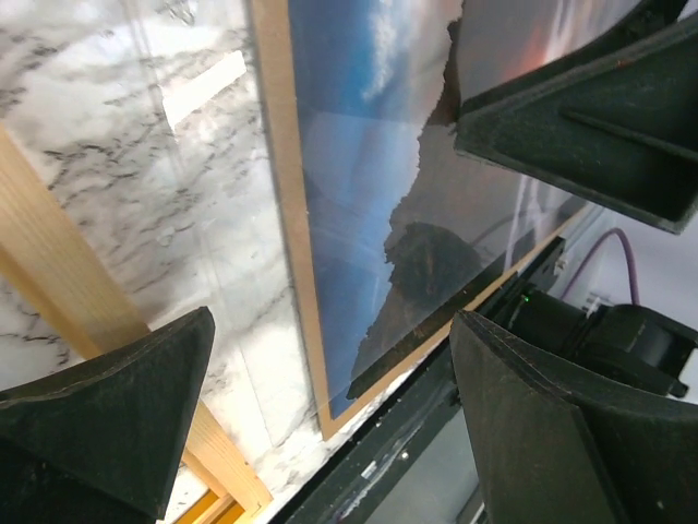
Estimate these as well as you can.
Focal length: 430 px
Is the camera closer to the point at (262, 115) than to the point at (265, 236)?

yes

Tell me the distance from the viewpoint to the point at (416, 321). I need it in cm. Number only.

29.5

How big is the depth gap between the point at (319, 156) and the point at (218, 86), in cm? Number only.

3.9

